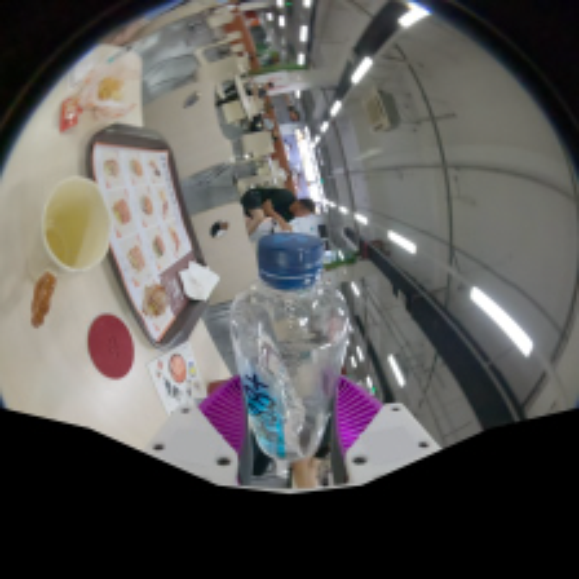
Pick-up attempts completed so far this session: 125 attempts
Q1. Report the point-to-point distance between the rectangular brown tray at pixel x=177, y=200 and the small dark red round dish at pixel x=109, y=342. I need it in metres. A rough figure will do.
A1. ~0.4m

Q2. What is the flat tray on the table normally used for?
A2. Carrying food and drinks

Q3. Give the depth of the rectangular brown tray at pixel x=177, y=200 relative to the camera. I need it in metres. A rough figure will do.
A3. ~0.5m

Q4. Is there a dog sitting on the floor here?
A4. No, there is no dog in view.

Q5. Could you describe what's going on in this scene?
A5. A gripper with purple ribbed fingers is holding a clear plastic bottle in what looks like a casual restaurant or food court. On a pale table nearby there are a tray with food pictures, a cup of yellowish liquid and a few other small items. People and more tables can be seen in the background under bright ceiling lights.

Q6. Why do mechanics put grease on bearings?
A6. Grease reduces friction and wear between the moving parts.

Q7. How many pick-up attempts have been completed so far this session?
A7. 125 attempts

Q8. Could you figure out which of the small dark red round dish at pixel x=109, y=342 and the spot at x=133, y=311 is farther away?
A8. The spot at x=133, y=311

